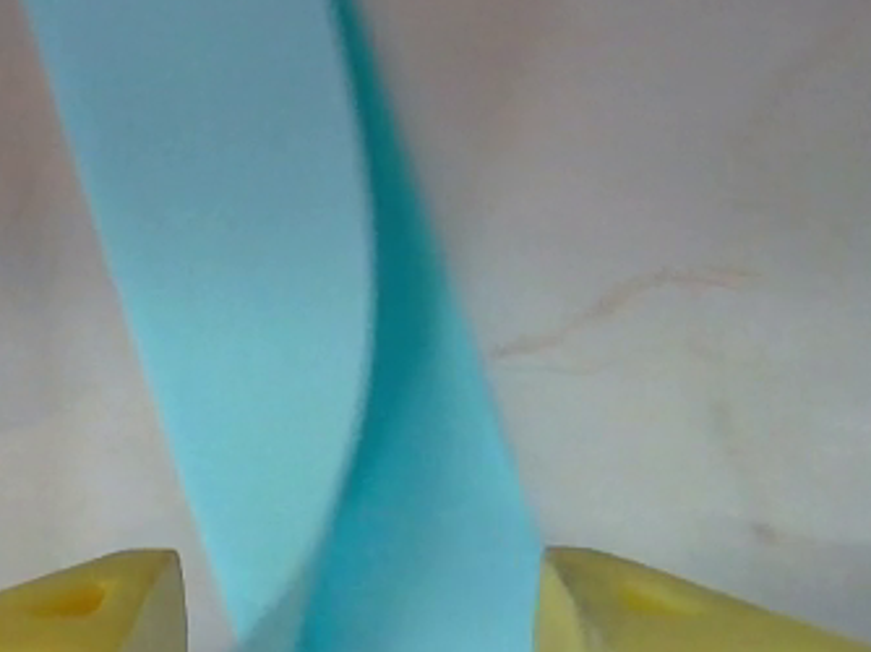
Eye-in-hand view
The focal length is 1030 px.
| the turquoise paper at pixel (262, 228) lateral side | left |
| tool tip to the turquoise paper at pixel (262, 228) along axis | 9.9 centimeters |
